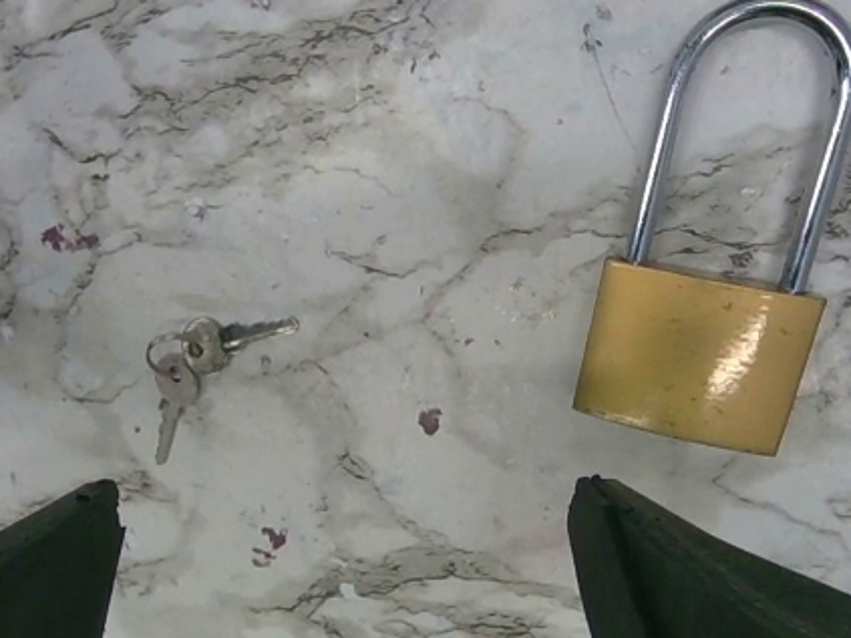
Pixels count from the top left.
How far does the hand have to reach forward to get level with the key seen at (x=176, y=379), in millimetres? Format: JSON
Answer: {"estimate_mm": 107}
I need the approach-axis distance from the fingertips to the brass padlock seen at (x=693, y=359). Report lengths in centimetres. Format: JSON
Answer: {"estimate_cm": 6.3}
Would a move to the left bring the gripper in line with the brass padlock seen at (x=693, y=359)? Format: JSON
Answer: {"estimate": false}
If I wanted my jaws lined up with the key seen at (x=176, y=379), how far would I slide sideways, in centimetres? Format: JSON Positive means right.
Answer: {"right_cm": -6.7}
